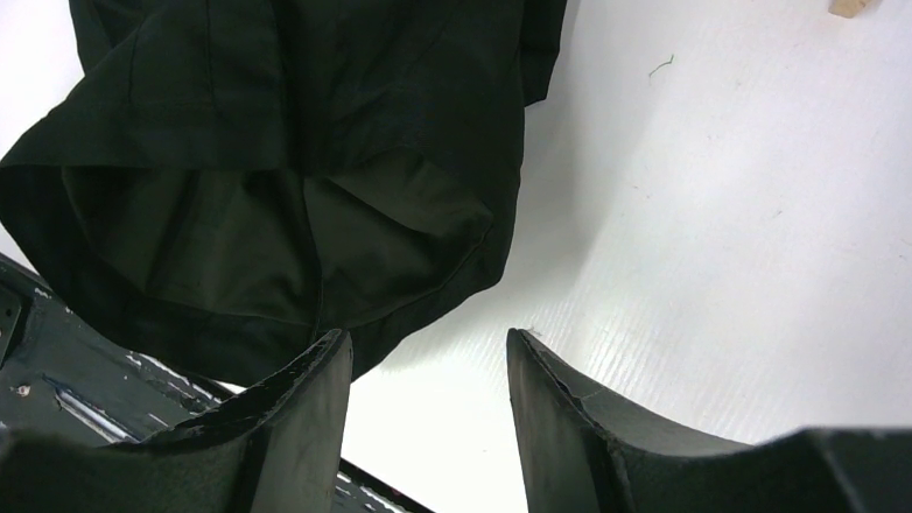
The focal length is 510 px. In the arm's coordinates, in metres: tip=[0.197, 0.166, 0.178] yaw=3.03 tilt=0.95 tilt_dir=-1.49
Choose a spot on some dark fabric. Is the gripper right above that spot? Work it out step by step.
Dark fabric: at (254, 197)
Spot straight below the gripper: (500, 317)
Gap right in the image ≈ -0.144 m
Gap up in the image ≈ 0.073 m
Image right, in the arm's axes = (cos(yaw), sin(yaw)) = (cos(3.03), sin(3.03)) = (-0.994, 0.111)
Image up, in the arm's axes = (-sin(yaw), cos(yaw)) = (-0.111, -0.994)
Move = gap right × image right + gap up × image up = -0.144 × (-0.994, 0.111) + 0.073 × (-0.111, -0.994) = (0.135, -0.089) m
Target = tip + move = (0.197, 0.166) + (0.135, -0.089) = (0.332, 0.077) m
Distance to move = √(0.135² + (-0.089)²) = 0.162 m
Lined up (within 0.02 m)? 0.162 ≥ 0.02, so no
